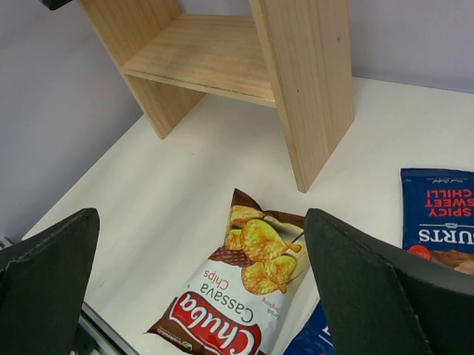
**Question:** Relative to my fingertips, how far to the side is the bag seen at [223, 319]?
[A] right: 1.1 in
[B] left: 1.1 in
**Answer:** A

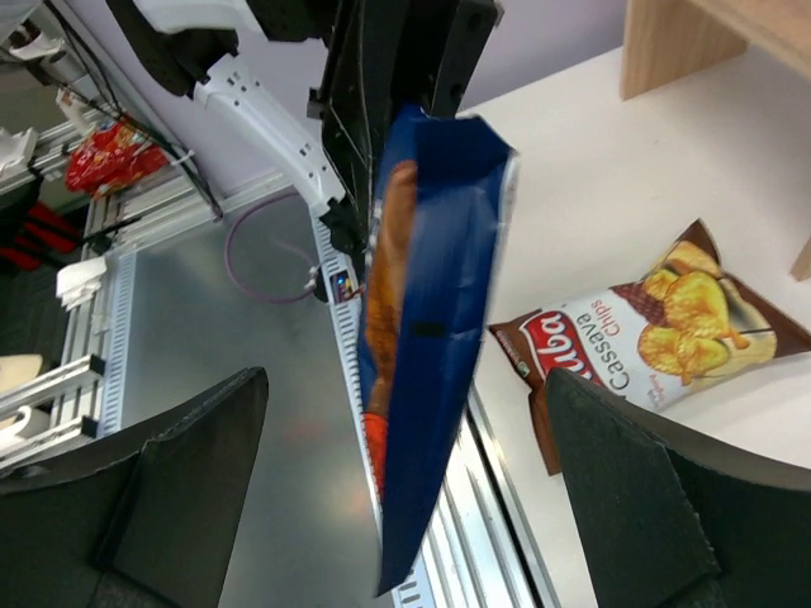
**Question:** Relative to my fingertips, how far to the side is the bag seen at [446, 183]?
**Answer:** right: 0.4 in

